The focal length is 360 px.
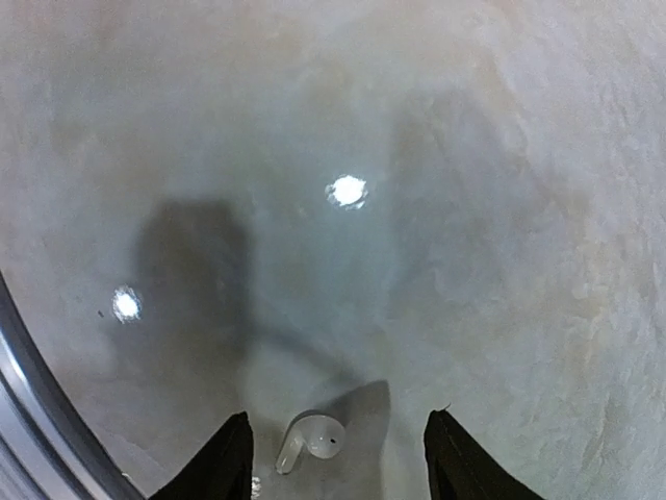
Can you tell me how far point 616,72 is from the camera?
0.137 metres

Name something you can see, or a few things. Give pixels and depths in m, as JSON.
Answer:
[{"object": "loose earbud", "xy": [312, 440], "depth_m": 0.119}]

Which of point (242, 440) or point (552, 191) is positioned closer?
point (242, 440)

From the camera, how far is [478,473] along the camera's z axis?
59mm

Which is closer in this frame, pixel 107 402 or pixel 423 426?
pixel 107 402

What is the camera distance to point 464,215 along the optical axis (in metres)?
0.124

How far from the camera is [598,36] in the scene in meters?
0.134

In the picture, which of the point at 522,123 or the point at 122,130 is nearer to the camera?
the point at 122,130

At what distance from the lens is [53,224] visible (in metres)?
0.100

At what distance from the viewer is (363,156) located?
117 millimetres

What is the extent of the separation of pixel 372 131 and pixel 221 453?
10.6 centimetres

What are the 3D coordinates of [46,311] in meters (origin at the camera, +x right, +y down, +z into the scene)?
(-0.107, 0.024, 0.100)

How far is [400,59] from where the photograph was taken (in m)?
0.117

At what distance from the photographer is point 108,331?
0.105 meters

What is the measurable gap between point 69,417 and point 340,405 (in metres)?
0.110

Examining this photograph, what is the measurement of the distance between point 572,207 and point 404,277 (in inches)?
3.46

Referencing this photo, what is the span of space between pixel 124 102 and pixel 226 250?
0.213 feet

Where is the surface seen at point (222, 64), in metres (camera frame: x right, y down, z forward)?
(-0.039, -0.063, 0.107)
